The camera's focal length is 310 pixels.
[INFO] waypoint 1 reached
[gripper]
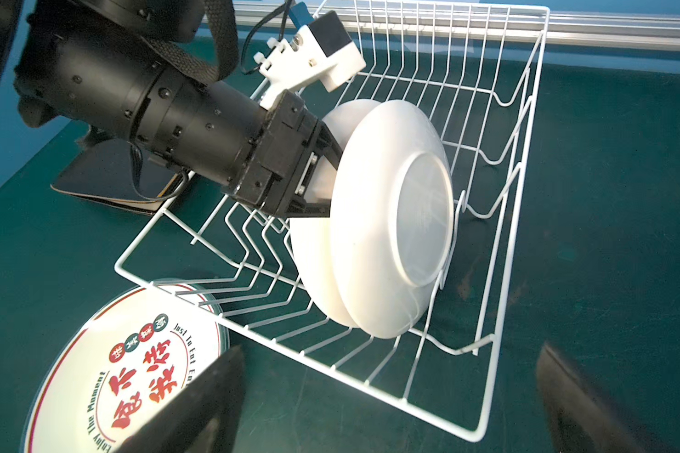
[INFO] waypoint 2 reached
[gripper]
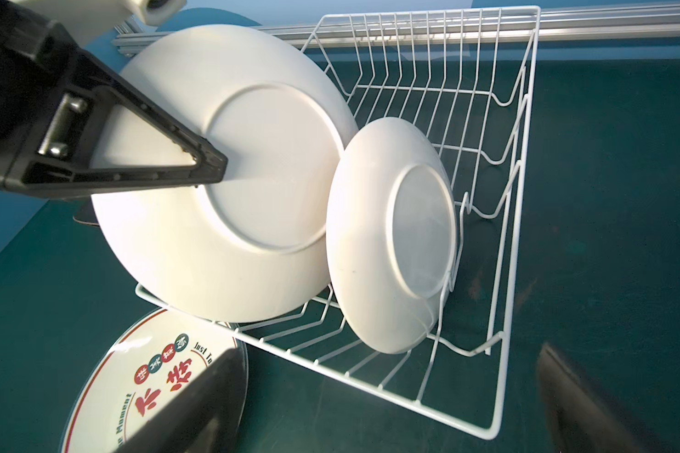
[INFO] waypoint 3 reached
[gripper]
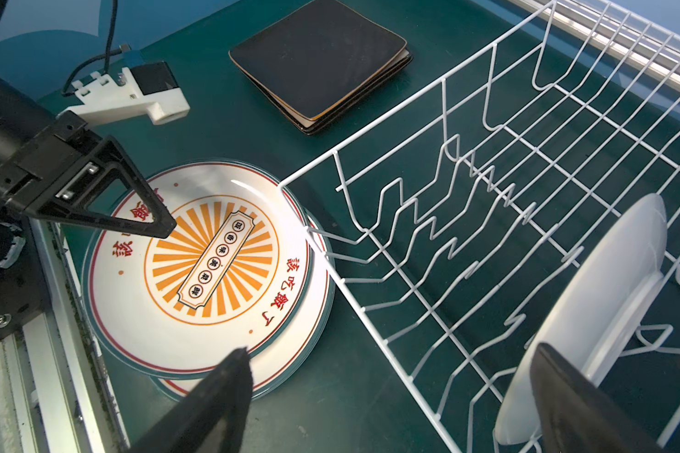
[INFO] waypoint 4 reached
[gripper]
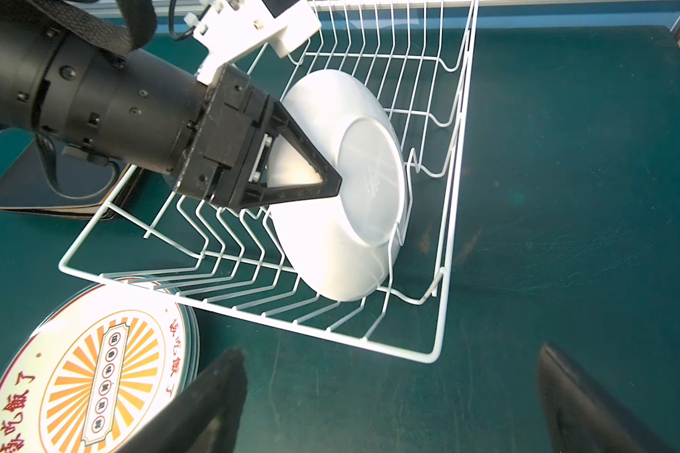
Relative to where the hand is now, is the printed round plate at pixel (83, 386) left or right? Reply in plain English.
Relative to the gripper, the printed round plate at pixel (83, 386) is on the left.
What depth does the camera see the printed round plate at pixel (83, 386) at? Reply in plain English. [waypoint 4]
The printed round plate at pixel (83, 386) sits 32 centimeters from the camera.
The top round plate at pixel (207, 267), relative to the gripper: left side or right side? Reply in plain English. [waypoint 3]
The side of the gripper that the top round plate at pixel (207, 267) is on is the left.
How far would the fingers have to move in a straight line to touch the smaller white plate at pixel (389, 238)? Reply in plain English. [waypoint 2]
The distance separating the smaller white plate at pixel (389, 238) from the fingertips is 15 centimeters.
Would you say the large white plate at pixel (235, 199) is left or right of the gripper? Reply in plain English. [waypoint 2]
Relative to the end effector, the large white plate at pixel (235, 199) falls on the left.
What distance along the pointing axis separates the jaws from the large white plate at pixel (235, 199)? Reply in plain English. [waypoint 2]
The fingertips would draw even with the large white plate at pixel (235, 199) after a forward move of 11 centimeters.
